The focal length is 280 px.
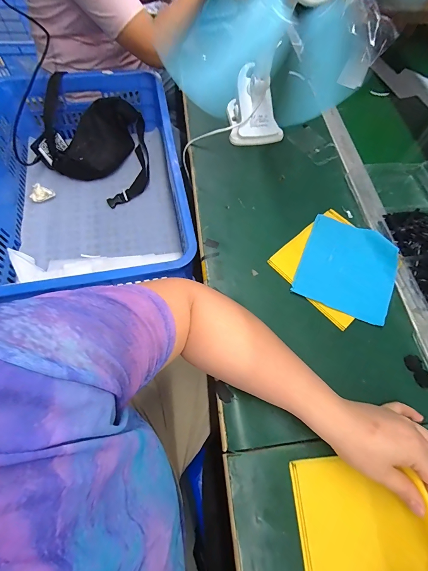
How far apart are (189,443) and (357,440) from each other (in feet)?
1.030

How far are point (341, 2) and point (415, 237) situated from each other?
563mm

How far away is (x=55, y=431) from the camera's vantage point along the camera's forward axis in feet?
0.513

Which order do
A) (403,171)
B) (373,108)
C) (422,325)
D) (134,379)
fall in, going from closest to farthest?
(134,379), (422,325), (403,171), (373,108)

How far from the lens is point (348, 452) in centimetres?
29.2

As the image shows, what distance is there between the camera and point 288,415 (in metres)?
0.357

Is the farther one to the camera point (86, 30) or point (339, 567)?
point (86, 30)

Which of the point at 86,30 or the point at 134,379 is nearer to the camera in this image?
the point at 134,379

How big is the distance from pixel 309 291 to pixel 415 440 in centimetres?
22.0

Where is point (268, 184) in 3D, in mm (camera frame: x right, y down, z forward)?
(102, -188, 534)

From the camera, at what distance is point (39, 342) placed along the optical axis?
16.2cm

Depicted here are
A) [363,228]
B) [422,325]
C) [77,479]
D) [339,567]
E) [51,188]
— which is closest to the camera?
[77,479]

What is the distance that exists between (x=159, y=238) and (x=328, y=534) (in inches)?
24.33

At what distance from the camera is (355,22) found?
645mm

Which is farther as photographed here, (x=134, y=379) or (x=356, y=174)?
(x=356, y=174)

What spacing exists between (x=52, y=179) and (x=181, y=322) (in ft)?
2.320

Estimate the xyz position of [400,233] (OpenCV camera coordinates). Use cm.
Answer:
(31.0, -8.6, 47.3)

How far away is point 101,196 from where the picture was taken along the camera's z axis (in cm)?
75.9

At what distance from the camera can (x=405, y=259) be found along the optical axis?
455mm

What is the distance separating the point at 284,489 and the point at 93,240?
0.633 meters

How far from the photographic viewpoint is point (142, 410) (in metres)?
0.492

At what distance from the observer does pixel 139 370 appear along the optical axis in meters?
0.243

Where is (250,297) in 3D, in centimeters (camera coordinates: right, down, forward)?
(5.5, 1.9, 43.5)
